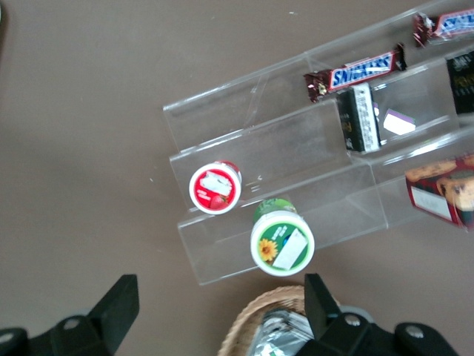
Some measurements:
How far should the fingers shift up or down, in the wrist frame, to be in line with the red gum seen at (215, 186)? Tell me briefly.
2.5 centimetres up in the tool frame.
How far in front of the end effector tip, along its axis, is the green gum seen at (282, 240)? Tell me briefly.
Something like 8.8 centimetres.
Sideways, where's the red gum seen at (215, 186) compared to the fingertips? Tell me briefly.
For the red gum seen at (215, 186): 1.7 centimetres left.
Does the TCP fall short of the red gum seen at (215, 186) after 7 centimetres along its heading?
Yes.
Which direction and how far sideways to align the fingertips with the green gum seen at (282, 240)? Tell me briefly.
Looks like 4.5 centimetres right.
